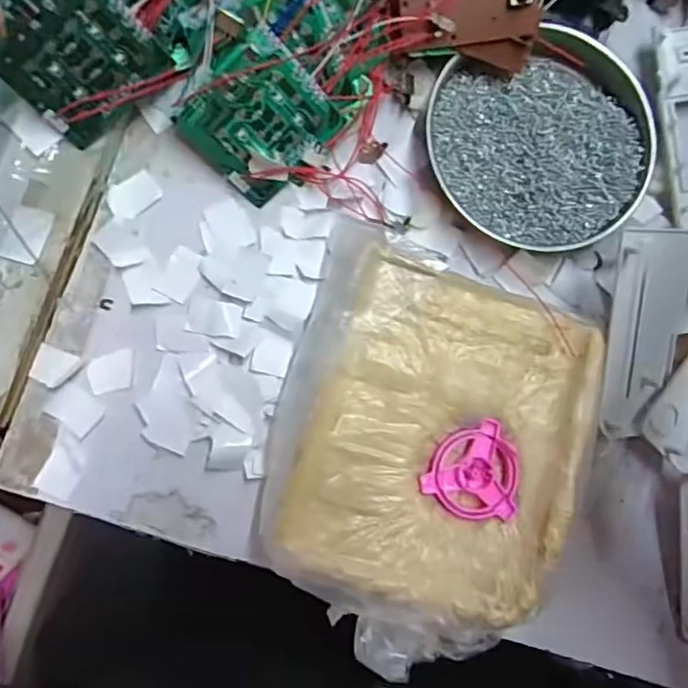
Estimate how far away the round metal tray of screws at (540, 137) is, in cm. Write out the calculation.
Opposite edges: (424, 137), (657, 137)
Actual size ≈ 14.1 cm
Size in the image = 657 - 424 = 233 px
Focal length ≈ 590 px
Depth = focal length · actual size / size in the image = 590 · 14.1 / 233 = 35.7 cm
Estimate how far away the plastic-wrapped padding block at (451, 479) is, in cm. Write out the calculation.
Opposite edges: (495, 287), (367, 669)
Actual size ≈ 22.5 cm
Size in the image = √((495 - 367)² + (669 - 287)²) = 403 px
Depth = focal length · actual size / size in the image = 590 · 22.5 / 403 = 32.9 cm
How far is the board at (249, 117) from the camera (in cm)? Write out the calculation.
Opposite edges: (301, 63), (204, 160)
Actual size ≈ 7.7 cm
Size in the image = √((301 - 204)² + (160 - 63)²) = 137 px
Depth = focal length · actual size / size in the image = 590 · 7.7 / 137 = 33.2 cm
